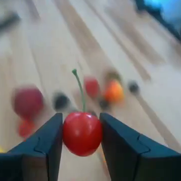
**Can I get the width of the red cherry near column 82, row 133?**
2.1cm

